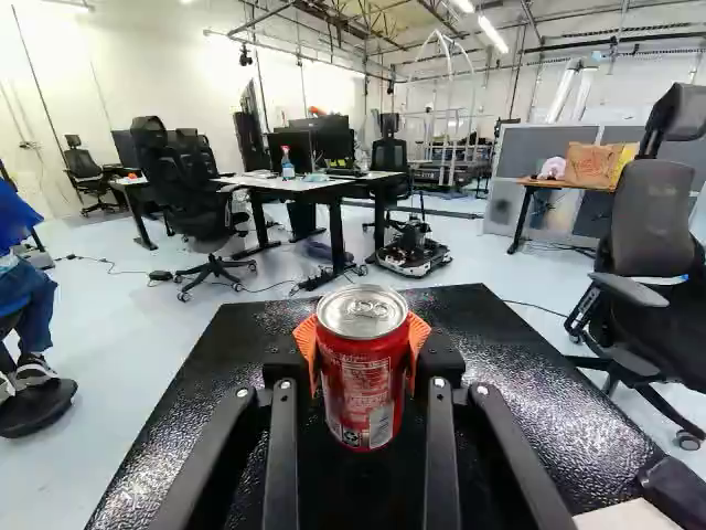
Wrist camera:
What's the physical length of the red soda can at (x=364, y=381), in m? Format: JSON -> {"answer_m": 0.11}
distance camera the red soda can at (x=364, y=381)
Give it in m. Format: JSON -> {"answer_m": 0.15}
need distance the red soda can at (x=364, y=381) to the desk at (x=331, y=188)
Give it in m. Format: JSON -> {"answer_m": 1.84}
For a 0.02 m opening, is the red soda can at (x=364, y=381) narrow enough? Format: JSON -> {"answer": false}
